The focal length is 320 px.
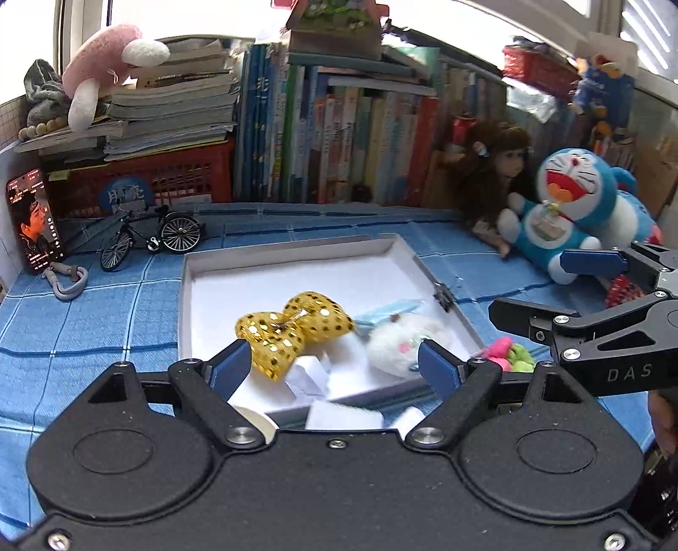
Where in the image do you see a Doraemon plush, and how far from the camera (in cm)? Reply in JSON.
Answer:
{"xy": [581, 212], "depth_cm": 40.7}

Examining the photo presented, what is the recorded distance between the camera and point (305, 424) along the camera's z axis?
251 mm

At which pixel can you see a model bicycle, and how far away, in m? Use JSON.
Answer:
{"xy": [148, 237], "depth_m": 0.416}

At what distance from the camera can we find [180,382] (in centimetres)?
8.1

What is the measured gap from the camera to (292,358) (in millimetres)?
270

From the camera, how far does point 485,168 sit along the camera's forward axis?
0.514 m

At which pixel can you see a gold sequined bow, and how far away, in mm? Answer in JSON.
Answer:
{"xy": [293, 329], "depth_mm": 293}

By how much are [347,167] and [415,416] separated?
1.512 ft

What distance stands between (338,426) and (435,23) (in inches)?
32.07

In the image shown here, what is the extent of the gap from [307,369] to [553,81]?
82.1 cm

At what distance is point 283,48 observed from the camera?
388mm

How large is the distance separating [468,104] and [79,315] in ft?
2.543

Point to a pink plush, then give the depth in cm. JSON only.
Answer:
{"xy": [106, 64], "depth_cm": 29.5}

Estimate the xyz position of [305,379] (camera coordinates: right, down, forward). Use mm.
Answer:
(-27, 94, 254)

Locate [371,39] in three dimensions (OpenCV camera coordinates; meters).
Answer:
(0.061, -0.402, 0.449)

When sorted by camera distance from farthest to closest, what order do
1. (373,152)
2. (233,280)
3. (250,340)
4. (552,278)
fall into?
(373,152) → (552,278) → (233,280) → (250,340)

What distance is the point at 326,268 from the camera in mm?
427

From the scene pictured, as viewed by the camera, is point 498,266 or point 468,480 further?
point 498,266

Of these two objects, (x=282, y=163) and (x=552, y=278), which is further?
(x=282, y=163)

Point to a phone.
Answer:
[36,218]

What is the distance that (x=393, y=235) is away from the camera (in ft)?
1.507

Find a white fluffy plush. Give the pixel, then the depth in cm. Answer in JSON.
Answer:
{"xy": [403, 343], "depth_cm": 29.0}

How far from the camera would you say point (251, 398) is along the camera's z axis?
263 mm
